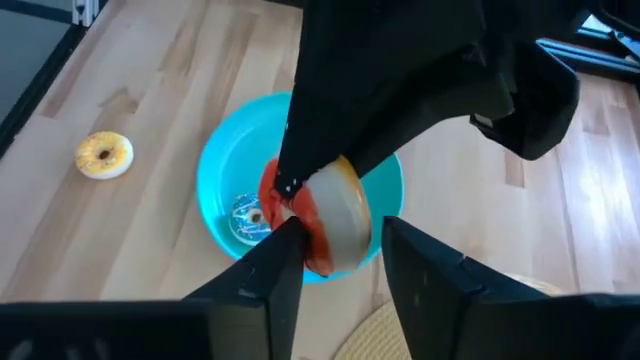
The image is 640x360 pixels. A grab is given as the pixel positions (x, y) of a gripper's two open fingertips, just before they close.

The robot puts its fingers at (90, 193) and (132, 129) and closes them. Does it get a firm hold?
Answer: Yes

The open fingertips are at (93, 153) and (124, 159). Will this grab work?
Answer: No

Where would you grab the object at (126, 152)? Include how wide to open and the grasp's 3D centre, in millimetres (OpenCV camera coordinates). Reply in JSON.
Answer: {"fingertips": [[74, 181], [138, 135]], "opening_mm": 71, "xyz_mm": [-206, -22, 317]}

